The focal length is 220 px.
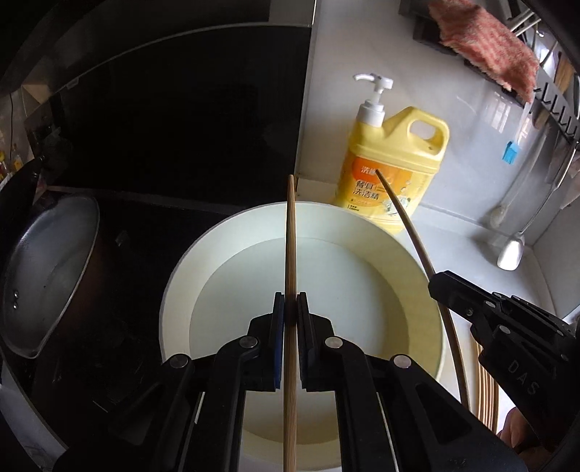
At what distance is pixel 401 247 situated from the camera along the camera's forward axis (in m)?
0.25

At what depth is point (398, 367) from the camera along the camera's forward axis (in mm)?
62

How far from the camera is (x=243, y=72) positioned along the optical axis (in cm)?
19.9

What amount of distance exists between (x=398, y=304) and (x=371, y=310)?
0.04 metres

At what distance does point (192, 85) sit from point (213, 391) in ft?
1.01

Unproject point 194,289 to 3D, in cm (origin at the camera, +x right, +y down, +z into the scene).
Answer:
(-10.9, 5.3, 23.3)

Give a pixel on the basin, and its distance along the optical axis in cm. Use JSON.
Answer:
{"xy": [365, 224], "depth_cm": 27.5}

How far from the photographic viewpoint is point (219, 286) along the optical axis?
0.832 feet

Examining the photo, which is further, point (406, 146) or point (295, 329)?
point (406, 146)

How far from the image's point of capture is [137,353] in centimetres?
17.1

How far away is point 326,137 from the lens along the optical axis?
333 mm

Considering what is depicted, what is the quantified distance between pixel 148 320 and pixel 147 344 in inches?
1.16

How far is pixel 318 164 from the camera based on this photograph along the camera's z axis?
14.68 inches

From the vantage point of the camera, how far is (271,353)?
74 mm

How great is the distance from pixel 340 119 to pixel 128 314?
38.7 centimetres

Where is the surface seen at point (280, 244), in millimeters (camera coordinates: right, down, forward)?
(-13, 2, 302)

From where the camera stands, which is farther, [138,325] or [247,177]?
[247,177]

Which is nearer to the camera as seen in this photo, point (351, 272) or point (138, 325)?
point (138, 325)
